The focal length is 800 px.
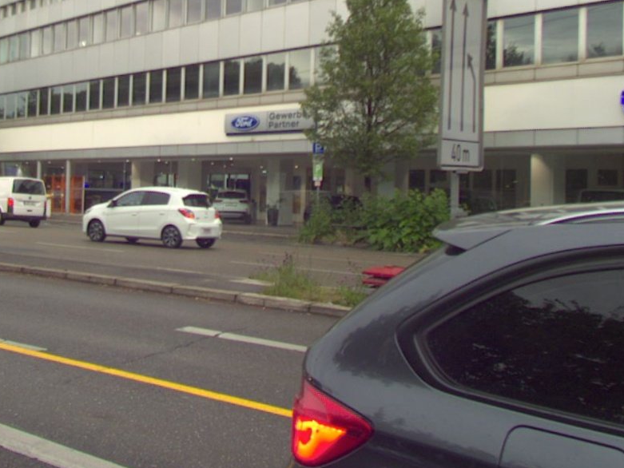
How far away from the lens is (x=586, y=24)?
25441mm

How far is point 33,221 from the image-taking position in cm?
2939

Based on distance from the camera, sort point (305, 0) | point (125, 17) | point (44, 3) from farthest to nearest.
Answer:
1. point (44, 3)
2. point (125, 17)
3. point (305, 0)

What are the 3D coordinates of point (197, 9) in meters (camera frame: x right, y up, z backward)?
(-5.62, 10.91, -39.07)

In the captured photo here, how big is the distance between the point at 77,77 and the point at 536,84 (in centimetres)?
2456

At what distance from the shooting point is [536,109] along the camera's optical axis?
2604 centimetres

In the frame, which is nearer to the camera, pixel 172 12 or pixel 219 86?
pixel 172 12

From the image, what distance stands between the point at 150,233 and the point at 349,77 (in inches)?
352

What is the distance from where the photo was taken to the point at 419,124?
2571 centimetres

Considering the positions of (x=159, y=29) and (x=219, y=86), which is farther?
(x=219, y=86)

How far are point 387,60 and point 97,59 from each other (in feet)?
64.6

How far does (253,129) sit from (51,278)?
875 inches

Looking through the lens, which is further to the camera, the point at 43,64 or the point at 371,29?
the point at 43,64

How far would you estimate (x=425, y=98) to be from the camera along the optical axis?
84.1 feet

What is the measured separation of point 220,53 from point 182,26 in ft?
10.1

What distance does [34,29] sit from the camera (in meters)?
43.6

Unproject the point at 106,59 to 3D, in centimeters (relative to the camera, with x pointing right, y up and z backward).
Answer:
(-1047, 869, -3955)

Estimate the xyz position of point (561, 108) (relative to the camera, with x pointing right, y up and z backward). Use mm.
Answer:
(7242, 3710, -25671)

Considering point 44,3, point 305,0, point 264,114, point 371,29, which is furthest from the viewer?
point 44,3

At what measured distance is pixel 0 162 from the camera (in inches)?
1819

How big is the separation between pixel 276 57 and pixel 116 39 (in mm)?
9294

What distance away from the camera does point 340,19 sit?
1042 inches

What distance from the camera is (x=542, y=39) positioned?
26.2 meters
